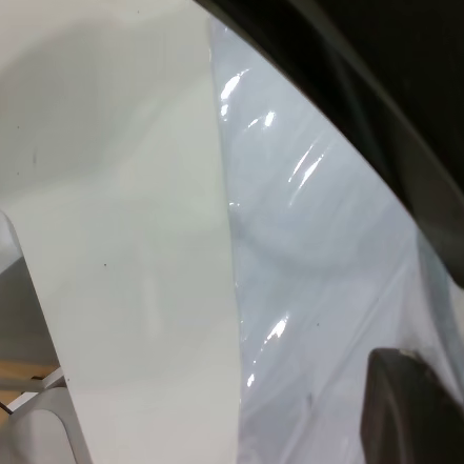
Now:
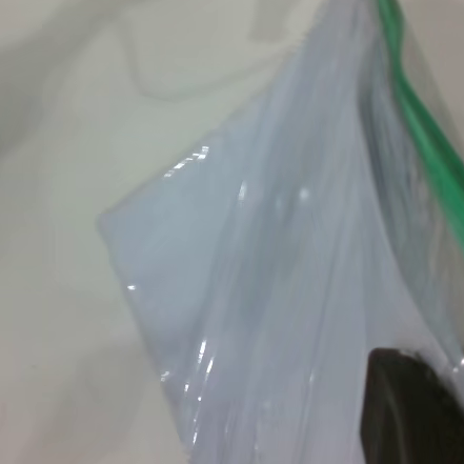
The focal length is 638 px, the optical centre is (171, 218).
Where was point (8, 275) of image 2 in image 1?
[77, 169]
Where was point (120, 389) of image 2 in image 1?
[200, 292]
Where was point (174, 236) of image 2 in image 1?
[262, 128]
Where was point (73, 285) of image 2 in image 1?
[147, 181]
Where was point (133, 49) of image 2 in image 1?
out of view
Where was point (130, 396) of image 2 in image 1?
[212, 299]
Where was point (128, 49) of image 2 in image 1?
out of view
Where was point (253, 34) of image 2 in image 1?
out of view
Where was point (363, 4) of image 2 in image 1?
out of view
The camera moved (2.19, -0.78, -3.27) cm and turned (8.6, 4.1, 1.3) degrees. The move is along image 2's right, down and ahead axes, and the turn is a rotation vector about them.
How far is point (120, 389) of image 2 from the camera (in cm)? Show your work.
Match in image 1: (200, 292)
Lens distortion: small
Without the rotation = (200, 292) rotated by (-8.6, -4.1, -1.3) degrees = (157, 391)
Shift in x = 157 - 120 = 37 px
Pixels from centre = 157 - 171 = -14 px
Depth = (focal length × move right - pixels from centre × move ahead) / shift = (638 × 2.19 - (-14) × (-3.27)) / 37 = (1397.22 - 45.78) / 37 = 1351.44 / 37 = 36.5 cm
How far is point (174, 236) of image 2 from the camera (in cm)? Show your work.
Match in image 1: (262, 128)
Lens distortion: small
Without the rotation = (262, 128) rotated by (-8.6, -4.1, -1.3) degrees = (214, 223)
Shift in x = 214 - 174 = 40 px
Pixels from centre = 214 - 171 = 43 px
Depth = (focal length × move right - pixels from centre × move ahead) / shift = (638 × 2.19 - 43 × (-3.27)) / 40 = (1397.22 - (-140.61)) / 40 = 1537.83 / 40 = 38.4 cm
